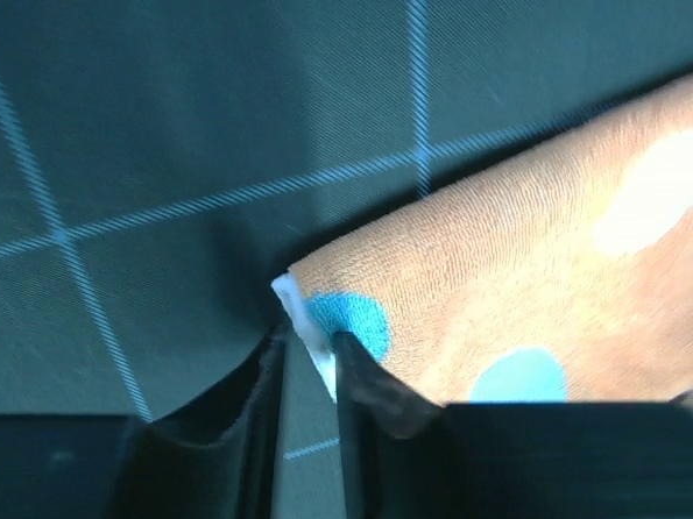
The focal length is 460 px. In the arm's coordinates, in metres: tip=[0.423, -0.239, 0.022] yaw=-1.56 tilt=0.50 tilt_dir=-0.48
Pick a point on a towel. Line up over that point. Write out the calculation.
Towel: at (534, 282)
Going straight down, the gripper lands at: (311, 337)
Error right in the image ≈ 0.077 m
Error up in the image ≈ 0.015 m
Image right, in the arm's axes = (cos(yaw), sin(yaw)) = (cos(-1.56), sin(-1.56)) = (0.011, -1.000)
Image up, in the arm's axes = (-sin(yaw), cos(yaw)) = (1.000, 0.011)
Move = error right * image right + error up * image up = 0.077 * (0.011, -1.000) + 0.015 * (1.000, 0.011) = (0.016, -0.077) m
Target = tip + move = (0.423, -0.239) + (0.016, -0.077) = (0.439, -0.316) m
Distance to move = sqrt(0.016^2 + (-0.077)^2) = 0.079 m
Lined up to begin with (within 0.02 m)? 0.079 >= 0.02, so no
